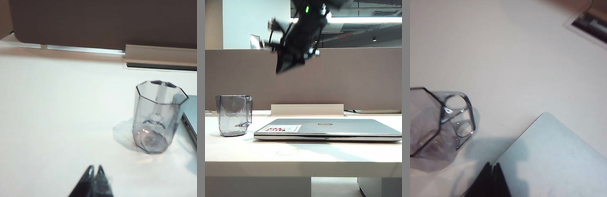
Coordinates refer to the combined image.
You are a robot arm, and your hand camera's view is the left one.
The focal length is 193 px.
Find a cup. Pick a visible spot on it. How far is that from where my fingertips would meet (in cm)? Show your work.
Where the fingertips would meet: at (95, 172), depth ~ 9.5 cm
Cup: at (158, 116), depth ~ 28.7 cm
Forward = object depth - fingertip depth = 28.7 - 9.5 = 19.2 cm
Right of the fingertips ~ 7.5 cm
Down from the fingertips ~ -0.7 cm
Straight-line distance = sqrt(forward**2 + right**2 + down**2) = sqrt(19.2**2 + 7.5**2 + (-0.7)**2) = 20.6 cm
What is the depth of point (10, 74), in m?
0.546
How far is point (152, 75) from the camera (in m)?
0.626
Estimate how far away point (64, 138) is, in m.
0.341
